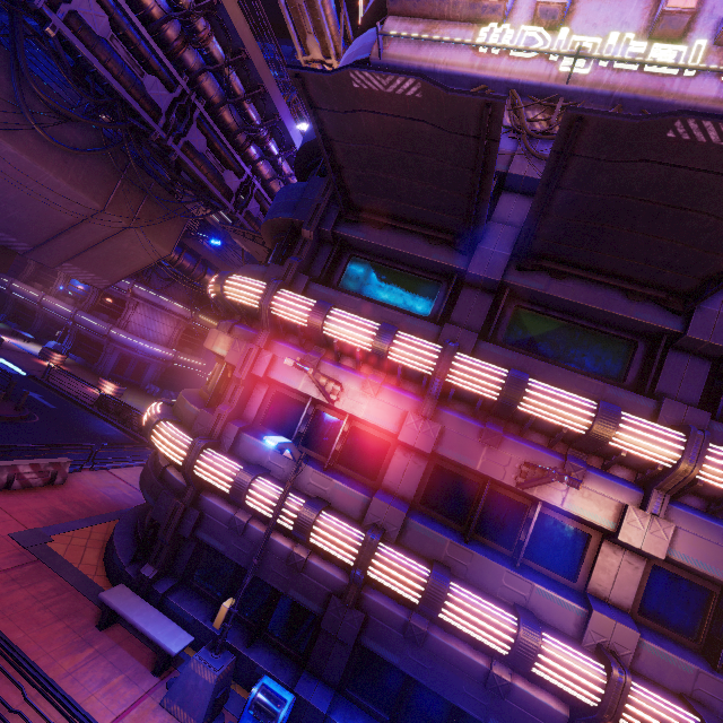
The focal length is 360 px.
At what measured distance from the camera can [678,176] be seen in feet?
18.6

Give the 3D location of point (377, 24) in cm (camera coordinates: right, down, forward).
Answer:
(44, -899, 964)

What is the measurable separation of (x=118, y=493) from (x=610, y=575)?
1707 cm

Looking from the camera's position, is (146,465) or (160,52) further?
(160,52)

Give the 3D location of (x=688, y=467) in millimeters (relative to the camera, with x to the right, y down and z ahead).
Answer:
(6280, 2028, 6941)

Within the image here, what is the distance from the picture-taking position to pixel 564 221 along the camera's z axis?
7.68m

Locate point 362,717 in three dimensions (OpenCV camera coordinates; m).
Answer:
(0.01, 8.26, 8.38)

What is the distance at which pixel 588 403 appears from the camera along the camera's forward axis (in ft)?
24.9

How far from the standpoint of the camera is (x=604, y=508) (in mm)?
7820

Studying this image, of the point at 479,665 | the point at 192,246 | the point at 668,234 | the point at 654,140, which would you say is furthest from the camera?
the point at 192,246

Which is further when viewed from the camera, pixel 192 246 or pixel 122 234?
pixel 192 246

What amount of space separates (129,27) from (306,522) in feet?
57.0

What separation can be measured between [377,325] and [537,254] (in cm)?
433

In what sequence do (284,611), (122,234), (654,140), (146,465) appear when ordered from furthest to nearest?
(122,234) → (146,465) → (284,611) → (654,140)

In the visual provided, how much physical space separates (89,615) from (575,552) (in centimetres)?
1181

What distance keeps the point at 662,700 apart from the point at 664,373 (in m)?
6.36

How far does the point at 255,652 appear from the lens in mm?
9008

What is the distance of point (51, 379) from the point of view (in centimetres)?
2627

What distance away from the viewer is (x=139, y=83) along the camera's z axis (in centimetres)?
1364

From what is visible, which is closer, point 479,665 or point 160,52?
point 479,665

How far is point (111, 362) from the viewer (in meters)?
34.1

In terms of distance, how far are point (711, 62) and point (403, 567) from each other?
13.2m

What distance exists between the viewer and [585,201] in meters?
6.94
